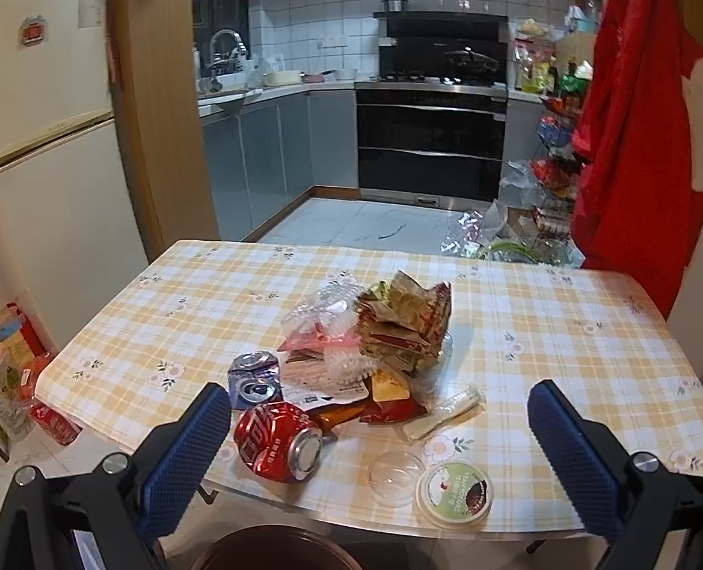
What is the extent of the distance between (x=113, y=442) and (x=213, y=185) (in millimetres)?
1304

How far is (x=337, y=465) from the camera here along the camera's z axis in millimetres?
408

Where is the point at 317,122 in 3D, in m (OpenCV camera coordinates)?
(-0.232, -1.032, 2.202)

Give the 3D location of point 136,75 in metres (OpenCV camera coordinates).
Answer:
(-0.696, -0.656, 0.889)

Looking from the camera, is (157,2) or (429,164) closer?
(157,2)

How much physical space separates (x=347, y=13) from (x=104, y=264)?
2393 mm

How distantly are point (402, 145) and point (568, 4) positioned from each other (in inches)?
63.15

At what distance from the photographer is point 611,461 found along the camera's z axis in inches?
2.62

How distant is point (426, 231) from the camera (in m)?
1.995

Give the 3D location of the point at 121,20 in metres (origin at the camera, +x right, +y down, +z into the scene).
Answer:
(-0.739, -0.811, 0.755)

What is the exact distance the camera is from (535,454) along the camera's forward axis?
1.277ft

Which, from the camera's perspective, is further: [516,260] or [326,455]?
[516,260]

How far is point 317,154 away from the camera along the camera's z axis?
2.330m

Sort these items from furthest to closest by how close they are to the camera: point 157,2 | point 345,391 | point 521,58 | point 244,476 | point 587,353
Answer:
point 521,58 → point 157,2 → point 587,353 → point 345,391 → point 244,476

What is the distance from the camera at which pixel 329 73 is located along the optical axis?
2.299 meters

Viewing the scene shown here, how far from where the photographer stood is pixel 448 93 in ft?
6.047

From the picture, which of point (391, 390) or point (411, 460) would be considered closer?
point (411, 460)

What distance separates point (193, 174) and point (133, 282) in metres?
0.646

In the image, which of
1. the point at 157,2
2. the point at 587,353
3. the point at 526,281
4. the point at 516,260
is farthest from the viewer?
the point at 516,260

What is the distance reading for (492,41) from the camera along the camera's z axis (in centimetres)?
191.5

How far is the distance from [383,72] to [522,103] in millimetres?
1047

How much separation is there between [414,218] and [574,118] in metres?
1.116

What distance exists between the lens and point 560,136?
1263 mm
